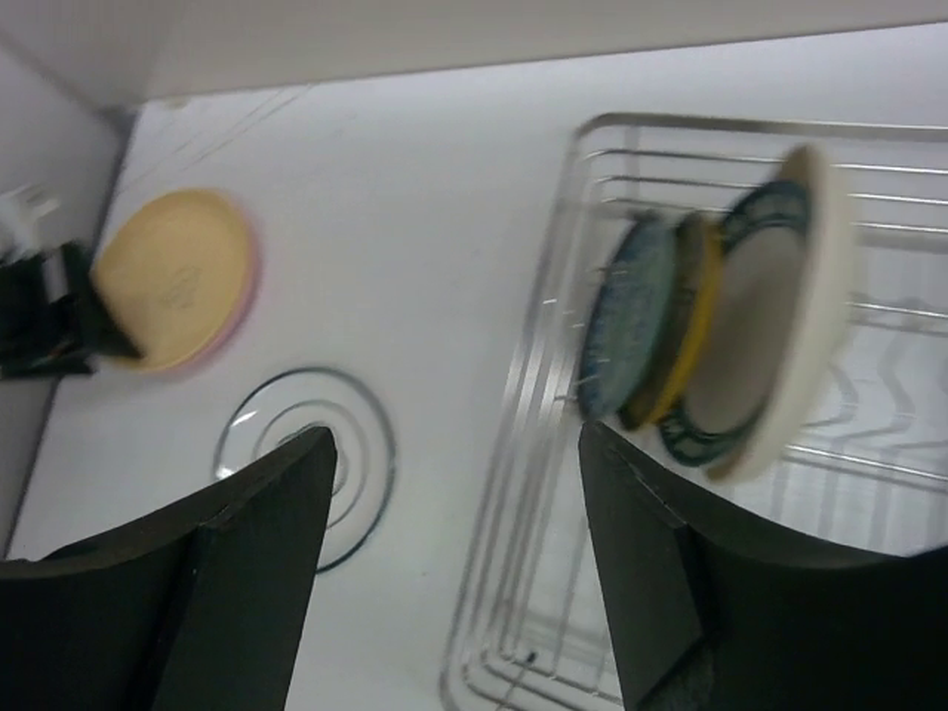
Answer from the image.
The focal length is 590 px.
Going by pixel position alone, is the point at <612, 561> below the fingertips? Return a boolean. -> true
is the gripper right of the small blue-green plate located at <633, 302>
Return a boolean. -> false
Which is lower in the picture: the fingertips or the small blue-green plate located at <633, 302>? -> the fingertips
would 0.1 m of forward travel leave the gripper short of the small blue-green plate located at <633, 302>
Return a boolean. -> true
